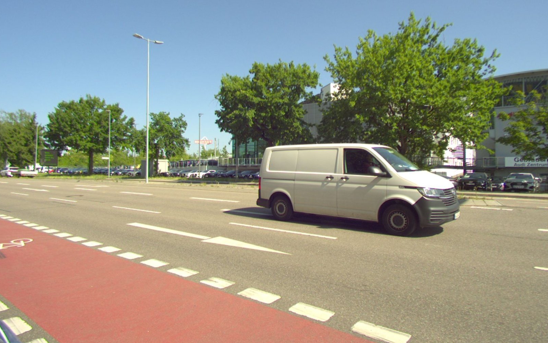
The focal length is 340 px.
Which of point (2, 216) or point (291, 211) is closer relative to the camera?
point (291, 211)

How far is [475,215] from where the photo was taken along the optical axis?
972 cm

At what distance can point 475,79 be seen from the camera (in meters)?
22.4

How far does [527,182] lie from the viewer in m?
22.8

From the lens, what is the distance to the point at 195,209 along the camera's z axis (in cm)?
1166

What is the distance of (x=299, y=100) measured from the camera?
31.3 m

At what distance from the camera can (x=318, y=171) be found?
805cm

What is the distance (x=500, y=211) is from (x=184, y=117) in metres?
41.9

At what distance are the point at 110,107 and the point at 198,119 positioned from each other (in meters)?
26.6

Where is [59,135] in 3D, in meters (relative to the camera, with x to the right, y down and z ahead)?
(-33.68, -5.53, 52.82)

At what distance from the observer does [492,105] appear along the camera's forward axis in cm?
2159

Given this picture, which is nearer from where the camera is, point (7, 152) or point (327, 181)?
point (327, 181)

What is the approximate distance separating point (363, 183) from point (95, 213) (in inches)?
335

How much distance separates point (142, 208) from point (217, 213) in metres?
3.36

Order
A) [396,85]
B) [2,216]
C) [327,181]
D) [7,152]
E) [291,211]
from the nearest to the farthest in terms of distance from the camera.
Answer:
[327,181]
[291,211]
[2,216]
[396,85]
[7,152]

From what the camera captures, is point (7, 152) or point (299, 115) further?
point (7, 152)

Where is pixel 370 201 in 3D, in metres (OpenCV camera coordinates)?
(2.15, 0.65, 7.62)

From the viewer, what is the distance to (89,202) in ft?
47.6

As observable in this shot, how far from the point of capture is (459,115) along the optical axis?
70.7 ft

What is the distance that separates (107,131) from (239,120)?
116ft

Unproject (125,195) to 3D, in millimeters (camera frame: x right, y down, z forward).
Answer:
(-7683, 1220, 17539)

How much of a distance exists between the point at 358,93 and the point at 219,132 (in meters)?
12.9

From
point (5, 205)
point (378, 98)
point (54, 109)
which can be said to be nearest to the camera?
point (5, 205)
